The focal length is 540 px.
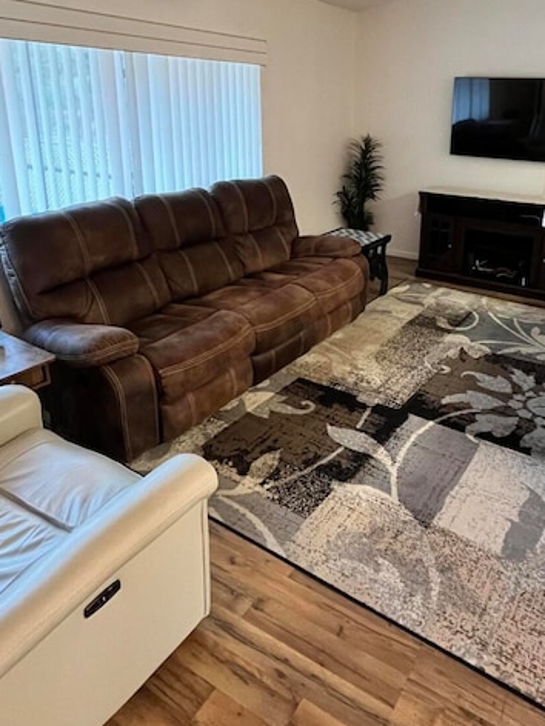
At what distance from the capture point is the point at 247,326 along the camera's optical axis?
3.00 m

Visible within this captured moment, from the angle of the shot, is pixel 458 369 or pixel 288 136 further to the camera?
pixel 288 136

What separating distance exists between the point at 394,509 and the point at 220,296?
5.54 ft

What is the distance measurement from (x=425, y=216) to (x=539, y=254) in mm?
1080

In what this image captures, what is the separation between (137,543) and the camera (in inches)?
60.9

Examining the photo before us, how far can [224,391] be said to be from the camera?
2954 mm

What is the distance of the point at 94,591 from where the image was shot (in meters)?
1.47

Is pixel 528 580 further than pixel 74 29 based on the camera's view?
No

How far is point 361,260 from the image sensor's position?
3.97 m

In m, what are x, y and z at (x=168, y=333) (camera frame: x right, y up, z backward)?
(-0.52, 0.19, -2.93)

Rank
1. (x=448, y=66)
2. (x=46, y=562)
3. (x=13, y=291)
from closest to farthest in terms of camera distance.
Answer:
1. (x=46, y=562)
2. (x=13, y=291)
3. (x=448, y=66)

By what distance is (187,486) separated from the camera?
5.45 ft

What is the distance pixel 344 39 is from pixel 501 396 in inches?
155

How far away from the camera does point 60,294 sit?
2.86 metres

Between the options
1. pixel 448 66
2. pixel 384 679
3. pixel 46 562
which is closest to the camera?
pixel 46 562

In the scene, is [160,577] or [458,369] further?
[458,369]

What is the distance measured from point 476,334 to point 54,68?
314 cm

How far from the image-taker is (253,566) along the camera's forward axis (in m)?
2.14

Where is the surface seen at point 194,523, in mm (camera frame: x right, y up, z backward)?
(-206, -437, -1751)

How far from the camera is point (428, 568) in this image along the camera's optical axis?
2064 mm

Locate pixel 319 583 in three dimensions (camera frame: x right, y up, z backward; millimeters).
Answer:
(184, -727, -2051)

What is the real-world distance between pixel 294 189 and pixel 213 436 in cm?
287

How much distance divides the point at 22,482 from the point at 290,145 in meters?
3.68
